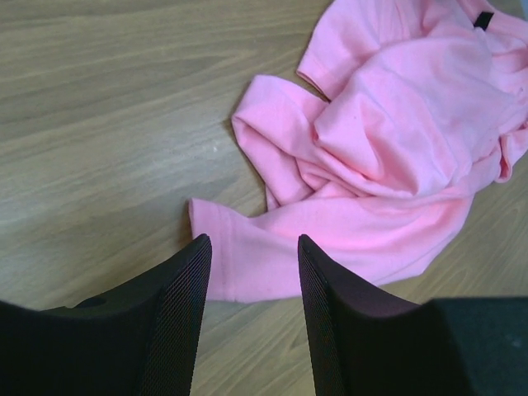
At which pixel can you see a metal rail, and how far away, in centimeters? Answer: can't see any metal rail
Which way is the small black label near 483,20 from the fingertips, left or right, and how far in centimeters? Answer: right: 27.7 cm
